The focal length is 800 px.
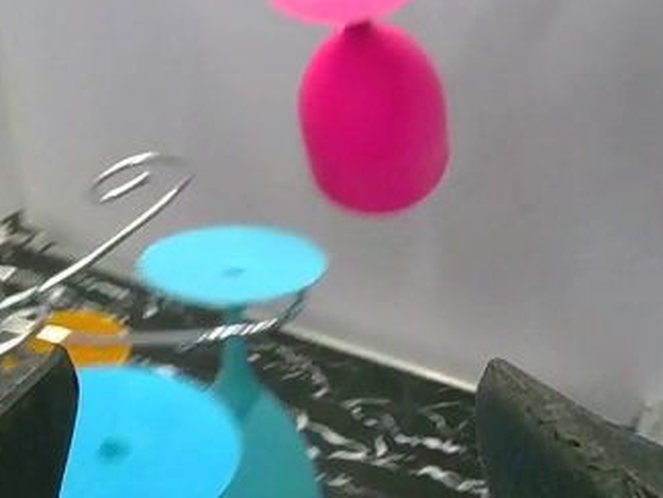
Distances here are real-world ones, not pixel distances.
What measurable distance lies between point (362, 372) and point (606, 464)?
0.69 meters

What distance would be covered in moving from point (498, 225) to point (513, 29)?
173 millimetres

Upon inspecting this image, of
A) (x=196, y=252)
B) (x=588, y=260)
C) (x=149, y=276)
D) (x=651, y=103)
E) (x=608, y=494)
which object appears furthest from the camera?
(x=588, y=260)

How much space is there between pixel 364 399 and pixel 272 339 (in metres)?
0.12

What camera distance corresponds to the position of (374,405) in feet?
2.42

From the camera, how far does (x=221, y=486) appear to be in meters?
0.23

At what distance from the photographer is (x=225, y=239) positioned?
1.118 ft

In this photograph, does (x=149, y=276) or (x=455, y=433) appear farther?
(x=455, y=433)

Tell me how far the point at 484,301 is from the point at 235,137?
28.7cm

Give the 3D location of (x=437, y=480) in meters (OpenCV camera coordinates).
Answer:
(0.088, 0.193, 0.664)

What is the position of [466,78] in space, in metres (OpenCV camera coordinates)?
(0.110, -0.139, 0.669)

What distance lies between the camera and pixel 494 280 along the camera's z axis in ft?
2.46

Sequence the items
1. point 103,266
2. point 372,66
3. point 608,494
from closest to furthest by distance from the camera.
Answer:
point 608,494
point 372,66
point 103,266

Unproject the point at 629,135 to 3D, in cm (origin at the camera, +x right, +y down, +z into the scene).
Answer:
(23.1, -8.7, 63.8)

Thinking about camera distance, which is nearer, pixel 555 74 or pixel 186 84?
pixel 555 74

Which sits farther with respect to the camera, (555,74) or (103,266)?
(103,266)

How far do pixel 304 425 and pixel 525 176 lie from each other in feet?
0.94

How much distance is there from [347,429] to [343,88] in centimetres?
40.1

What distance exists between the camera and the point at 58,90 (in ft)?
2.85

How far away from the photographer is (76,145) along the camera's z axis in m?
0.90

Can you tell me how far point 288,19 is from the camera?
701 mm

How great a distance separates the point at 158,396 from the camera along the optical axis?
10.15 inches

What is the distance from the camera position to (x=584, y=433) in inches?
4.14
